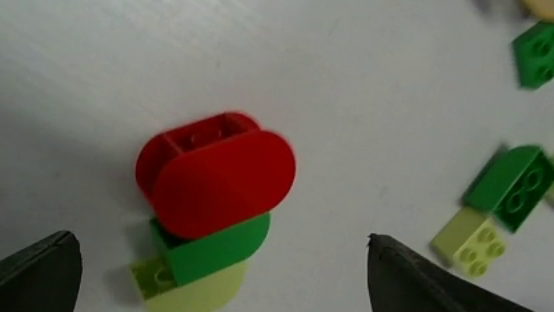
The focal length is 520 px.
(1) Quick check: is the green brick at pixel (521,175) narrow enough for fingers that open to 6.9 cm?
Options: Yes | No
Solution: Yes
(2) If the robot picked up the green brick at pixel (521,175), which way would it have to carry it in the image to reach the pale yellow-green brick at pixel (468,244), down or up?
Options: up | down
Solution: down
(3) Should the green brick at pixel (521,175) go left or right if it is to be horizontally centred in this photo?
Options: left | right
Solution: left
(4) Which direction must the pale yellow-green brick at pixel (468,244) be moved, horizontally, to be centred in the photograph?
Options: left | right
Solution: left
